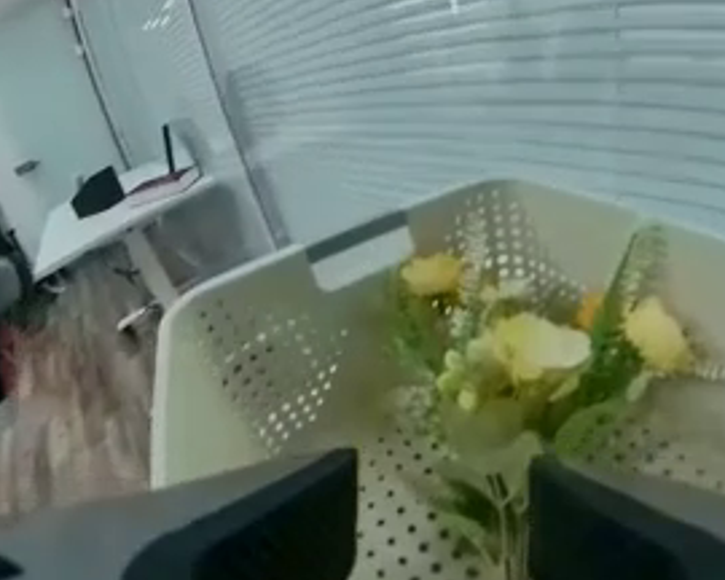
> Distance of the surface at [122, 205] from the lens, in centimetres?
129.4 centimetres
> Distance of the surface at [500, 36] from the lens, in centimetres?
35.0 centimetres
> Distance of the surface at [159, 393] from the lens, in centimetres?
18.1 centimetres
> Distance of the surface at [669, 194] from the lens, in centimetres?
29.2 centimetres
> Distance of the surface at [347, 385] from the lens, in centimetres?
29.4 centimetres
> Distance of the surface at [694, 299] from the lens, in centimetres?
16.2 centimetres
